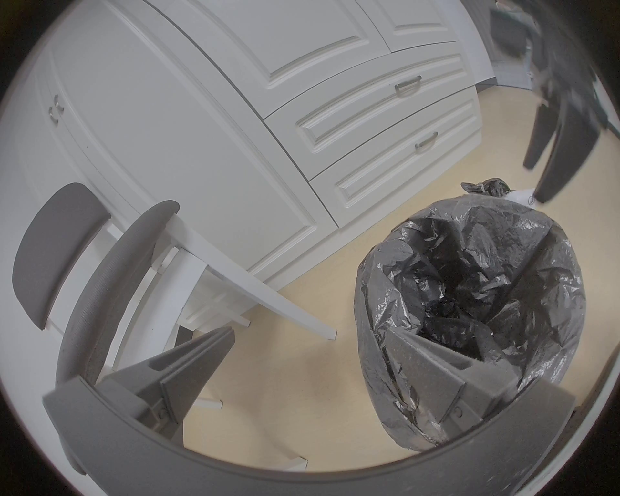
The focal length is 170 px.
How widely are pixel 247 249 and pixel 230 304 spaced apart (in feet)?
0.904

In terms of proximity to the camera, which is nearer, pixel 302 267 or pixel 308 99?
pixel 308 99

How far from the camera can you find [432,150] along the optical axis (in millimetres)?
427

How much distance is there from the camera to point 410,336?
72 millimetres

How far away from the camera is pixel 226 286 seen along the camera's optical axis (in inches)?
21.57

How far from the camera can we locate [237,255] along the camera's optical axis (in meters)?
0.484

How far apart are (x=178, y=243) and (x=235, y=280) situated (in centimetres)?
8.7

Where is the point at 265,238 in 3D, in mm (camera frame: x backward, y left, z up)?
(-478, 126, 28)

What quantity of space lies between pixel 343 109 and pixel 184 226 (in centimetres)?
41.3

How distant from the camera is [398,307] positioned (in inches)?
5.35

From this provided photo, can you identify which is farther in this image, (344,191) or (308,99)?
(344,191)

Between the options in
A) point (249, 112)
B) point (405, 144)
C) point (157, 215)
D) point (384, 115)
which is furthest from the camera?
point (405, 144)

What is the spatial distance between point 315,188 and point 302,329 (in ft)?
1.315

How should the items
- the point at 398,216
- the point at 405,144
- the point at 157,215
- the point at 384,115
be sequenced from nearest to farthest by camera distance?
the point at 157,215
the point at 384,115
the point at 405,144
the point at 398,216

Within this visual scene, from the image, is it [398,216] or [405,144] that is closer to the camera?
[405,144]

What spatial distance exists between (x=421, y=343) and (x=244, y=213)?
1.452ft

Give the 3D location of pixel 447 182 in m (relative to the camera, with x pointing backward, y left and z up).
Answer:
(-0.467, -0.492, 0.235)

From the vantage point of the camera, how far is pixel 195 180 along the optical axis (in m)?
0.338

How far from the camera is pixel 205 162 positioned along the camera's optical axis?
32.4 cm

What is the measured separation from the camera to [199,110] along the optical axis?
25.5cm

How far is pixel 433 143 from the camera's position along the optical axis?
0.414m

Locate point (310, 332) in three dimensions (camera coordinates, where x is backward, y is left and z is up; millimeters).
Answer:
(-441, -4, -237)

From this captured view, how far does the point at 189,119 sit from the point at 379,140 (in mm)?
470
